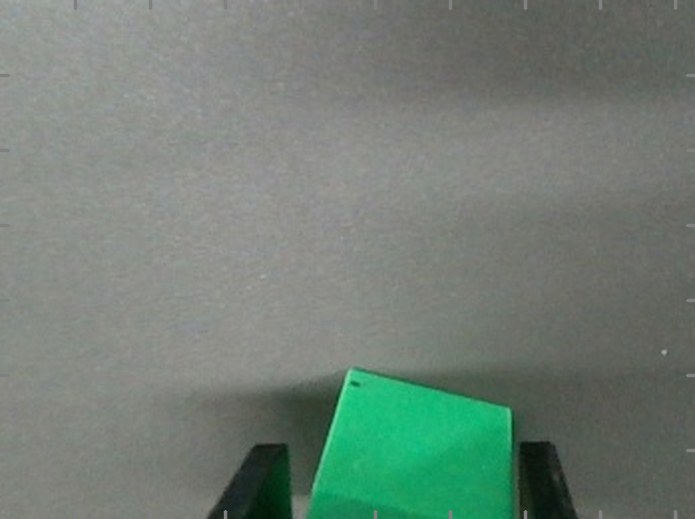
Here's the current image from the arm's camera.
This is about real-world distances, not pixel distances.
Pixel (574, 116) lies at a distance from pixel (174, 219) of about 74 mm.
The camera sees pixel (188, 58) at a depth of 133 mm.
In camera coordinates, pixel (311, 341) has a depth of 153 mm.
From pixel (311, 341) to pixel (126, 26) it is 66 mm.
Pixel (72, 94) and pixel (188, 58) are 22 mm apart.
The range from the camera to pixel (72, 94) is 140 mm.
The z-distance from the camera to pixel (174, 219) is 147 mm.
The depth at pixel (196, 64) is 133 mm.
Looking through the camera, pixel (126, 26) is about 132 mm away.
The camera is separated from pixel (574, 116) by 125 mm.
